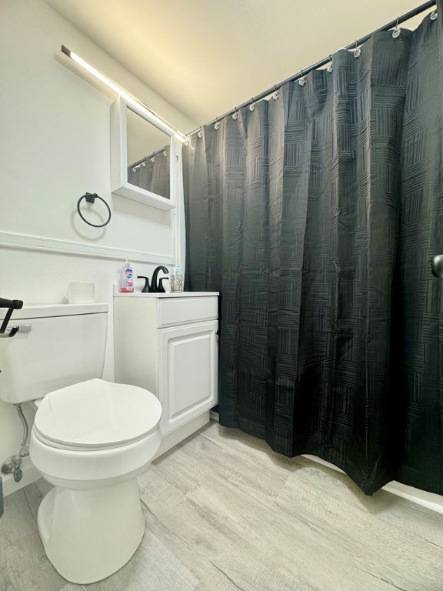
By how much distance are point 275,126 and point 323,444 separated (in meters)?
1.65

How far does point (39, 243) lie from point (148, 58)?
1.22m

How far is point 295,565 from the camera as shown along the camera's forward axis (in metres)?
0.74

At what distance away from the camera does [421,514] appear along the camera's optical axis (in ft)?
3.00

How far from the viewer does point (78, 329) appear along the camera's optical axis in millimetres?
1008

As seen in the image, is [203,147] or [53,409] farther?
[203,147]

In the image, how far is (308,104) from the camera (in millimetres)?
1126

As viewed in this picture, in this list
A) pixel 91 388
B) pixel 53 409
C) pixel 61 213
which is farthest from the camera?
pixel 61 213

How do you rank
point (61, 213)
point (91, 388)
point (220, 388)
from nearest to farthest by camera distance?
point (91, 388)
point (61, 213)
point (220, 388)

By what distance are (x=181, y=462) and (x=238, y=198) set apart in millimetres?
1493

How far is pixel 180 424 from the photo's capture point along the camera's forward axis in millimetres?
1184

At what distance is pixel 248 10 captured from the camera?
1.07 metres

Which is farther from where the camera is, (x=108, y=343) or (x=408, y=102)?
(x=108, y=343)

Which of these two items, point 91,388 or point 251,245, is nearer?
point 91,388

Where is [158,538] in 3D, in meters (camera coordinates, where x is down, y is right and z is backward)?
(0.87, -0.23, -0.81)

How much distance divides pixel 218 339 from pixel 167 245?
0.75m

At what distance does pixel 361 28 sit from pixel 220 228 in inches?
46.7

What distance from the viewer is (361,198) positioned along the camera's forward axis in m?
0.98

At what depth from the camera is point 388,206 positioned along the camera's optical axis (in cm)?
92

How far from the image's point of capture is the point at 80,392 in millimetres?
901

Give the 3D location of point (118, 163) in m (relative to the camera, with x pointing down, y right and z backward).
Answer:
(-0.72, -0.56, -1.24)

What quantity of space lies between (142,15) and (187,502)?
2231 mm

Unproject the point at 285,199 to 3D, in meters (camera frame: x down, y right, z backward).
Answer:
(-0.48, 0.32, -1.14)
